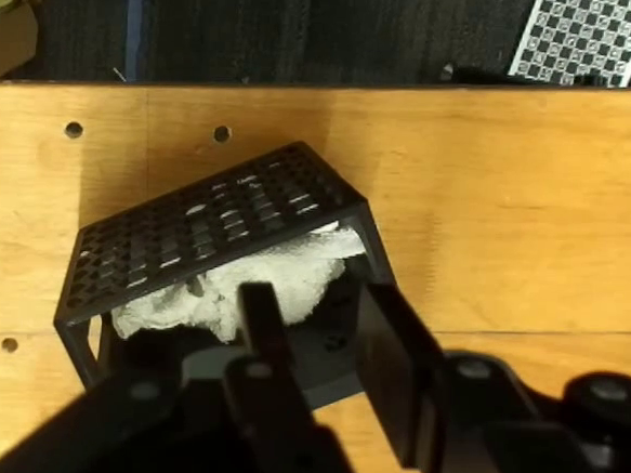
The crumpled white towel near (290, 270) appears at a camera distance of 36.3 centimetres.
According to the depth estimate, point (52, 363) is 44.8 centimetres from the camera.
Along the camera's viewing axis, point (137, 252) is 35.3 centimetres out.
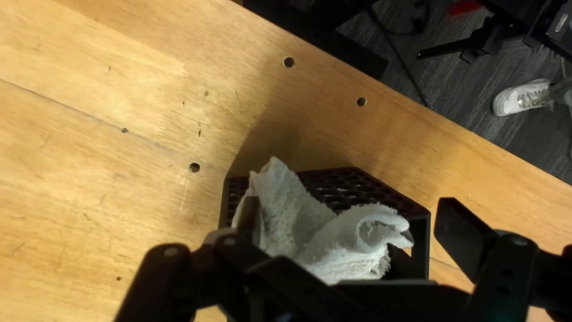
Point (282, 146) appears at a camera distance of 31.9 centimetres.
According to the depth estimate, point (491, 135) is 133.1 centimetres from the camera.
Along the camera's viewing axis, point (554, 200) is 38.2 centimetres out.
